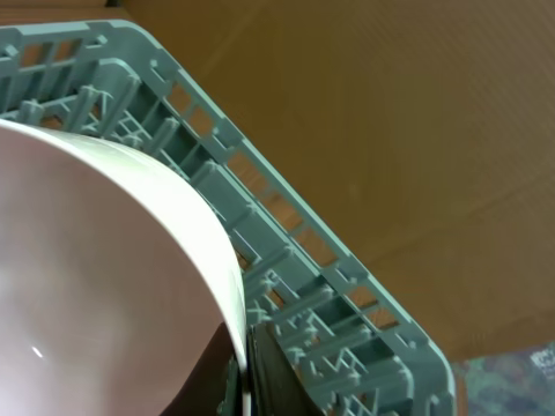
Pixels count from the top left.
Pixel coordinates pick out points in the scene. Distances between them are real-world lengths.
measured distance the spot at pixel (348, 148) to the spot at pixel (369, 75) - 10 cm
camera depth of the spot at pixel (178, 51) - 54 cm
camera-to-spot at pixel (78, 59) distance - 32 cm
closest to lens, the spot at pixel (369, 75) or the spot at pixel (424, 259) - the spot at pixel (369, 75)
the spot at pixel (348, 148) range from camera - 51 cm
